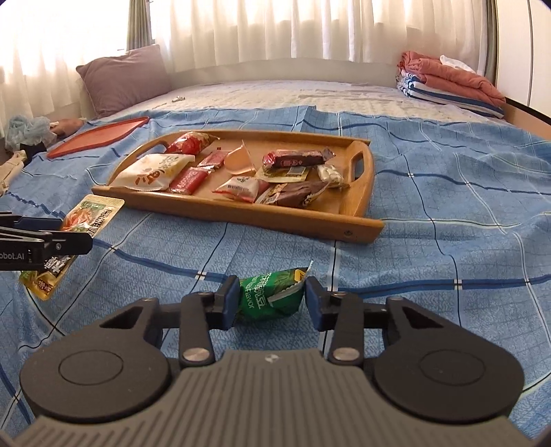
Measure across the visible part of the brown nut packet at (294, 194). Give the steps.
Actual size ≈ 6.3 cm
Edges: (262, 194), (320, 194)
Size in the image = 320 − 262 = 58 px
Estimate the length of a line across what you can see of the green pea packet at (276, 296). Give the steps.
Actual size ≈ 2.6 cm
Edges: (270, 272), (282, 317)
Size in the image = √((282 − 270)² + (317 − 272)²) = 47 px
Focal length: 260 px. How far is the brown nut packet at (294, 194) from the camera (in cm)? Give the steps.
Distance = focal length × actual size ÷ size in the image = 260 × 6.3 ÷ 58 = 28.2 cm
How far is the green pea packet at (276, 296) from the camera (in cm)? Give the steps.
Distance = focal length × actual size ÷ size in the image = 260 × 2.6 ÷ 47 = 14.4 cm
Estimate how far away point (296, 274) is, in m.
0.136
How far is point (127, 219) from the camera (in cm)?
28.1
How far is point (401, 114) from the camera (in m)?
0.698
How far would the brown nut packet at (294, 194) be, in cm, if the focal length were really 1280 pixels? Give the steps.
Distance = focal length × actual size ÷ size in the image = 1280 × 6.3 ÷ 58 = 139.0 cm
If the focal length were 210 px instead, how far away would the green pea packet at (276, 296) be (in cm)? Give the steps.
Distance = focal length × actual size ÷ size in the image = 210 × 2.6 ÷ 47 = 11.6 cm
